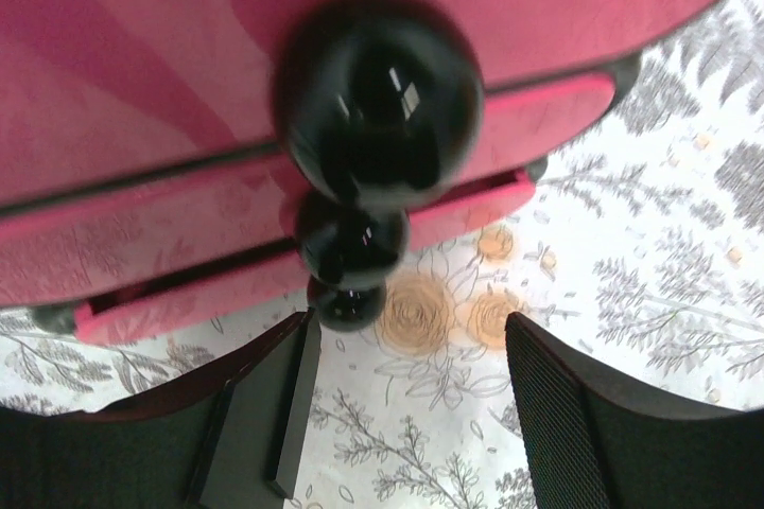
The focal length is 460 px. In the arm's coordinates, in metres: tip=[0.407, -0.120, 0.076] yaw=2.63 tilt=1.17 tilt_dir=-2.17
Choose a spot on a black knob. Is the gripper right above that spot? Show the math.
Black knob: at (378, 87)
Going straight down, the gripper lands at: (380, 339)
Error right in the image ≈ -0.025 m
Error up in the image ≈ 0.011 m
Image right, in the arm's axes = (cos(yaw), sin(yaw)) = (cos(2.63), sin(2.63)) = (-0.872, 0.490)
Image up, in the arm's axes = (-sin(yaw), cos(yaw)) = (-0.490, -0.872)
Move = error right × image right + error up × image up = -0.025 × (-0.872, 0.490) + 0.011 × (-0.490, -0.872) = (0.016, -0.022) m
Goal = tip + move = (0.407, -0.120) + (0.016, -0.022) = (0.423, -0.142) m
Length of the move = √(0.016² + (-0.022)²) = 0.027 m
Lined up (within 0.02 m)? 0.027 ≥ 0.02, so no
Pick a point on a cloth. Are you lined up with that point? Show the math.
Cloth: at (677, 253)
Going straight down, the gripper lands at: (380, 339)
Error right in the image ≈ 0.164 m
Error up in the image ≈ 0.051 m
Image right, in the arm's axes = (cos(yaw), sin(yaw)) = (cos(2.63), sin(2.63)) = (-0.872, 0.490)
Image up, in the arm's axes = (-sin(yaw), cos(yaw)) = (-0.490, -0.872)
Move = error right × image right + error up × image up = 0.164 × (-0.872, 0.490) + 0.051 × (-0.490, -0.872) = (-0.168, 0.036) m
Goal = tip + move = (0.407, -0.120) + (-0.168, 0.036) = (0.239, -0.084) m
Length of the move = √((-0.168)² + 0.036²) = 0.172 m
Lined up (within 0.02 m)? 0.172 ≥ 0.02, so no
